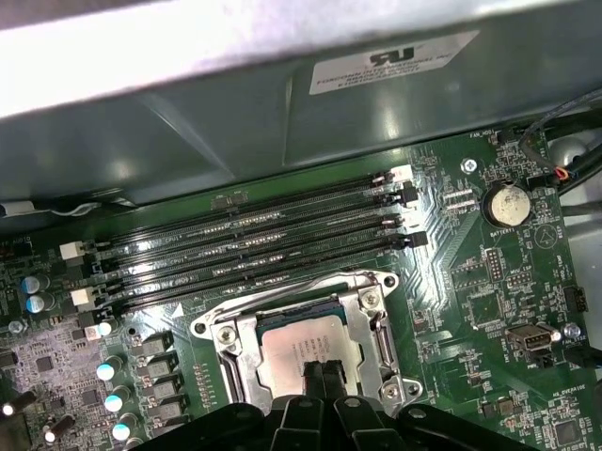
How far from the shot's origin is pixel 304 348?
0.573 ft

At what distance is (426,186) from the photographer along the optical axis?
18.5cm

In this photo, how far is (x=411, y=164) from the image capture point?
0.604ft

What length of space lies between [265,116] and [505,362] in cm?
18.0

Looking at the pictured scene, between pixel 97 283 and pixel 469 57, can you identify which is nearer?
pixel 469 57

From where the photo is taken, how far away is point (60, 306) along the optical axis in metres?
0.175

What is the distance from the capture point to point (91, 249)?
164 millimetres

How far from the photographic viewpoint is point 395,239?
0.587 feet

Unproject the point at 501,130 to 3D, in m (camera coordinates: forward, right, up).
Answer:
(0.186, 0.102, 0.051)

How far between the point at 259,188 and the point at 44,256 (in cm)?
10.6

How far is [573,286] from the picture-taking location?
0.622 feet

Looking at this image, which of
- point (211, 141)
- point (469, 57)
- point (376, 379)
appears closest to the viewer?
point (469, 57)

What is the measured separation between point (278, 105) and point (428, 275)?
0.135 metres

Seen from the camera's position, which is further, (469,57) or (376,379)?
(376,379)

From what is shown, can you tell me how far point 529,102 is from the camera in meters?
0.148

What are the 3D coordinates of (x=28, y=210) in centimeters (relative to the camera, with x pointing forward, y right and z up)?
(13.3, -9.8, 0.7)

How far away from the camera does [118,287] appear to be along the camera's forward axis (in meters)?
0.172

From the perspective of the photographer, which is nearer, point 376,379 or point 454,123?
point 454,123

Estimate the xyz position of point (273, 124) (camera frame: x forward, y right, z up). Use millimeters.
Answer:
(95, -7, 27)

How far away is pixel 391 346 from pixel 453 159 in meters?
0.097

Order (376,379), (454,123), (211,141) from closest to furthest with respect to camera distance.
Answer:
(211,141) → (454,123) → (376,379)

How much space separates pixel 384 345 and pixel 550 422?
3.99 inches

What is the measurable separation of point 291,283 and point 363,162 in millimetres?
68
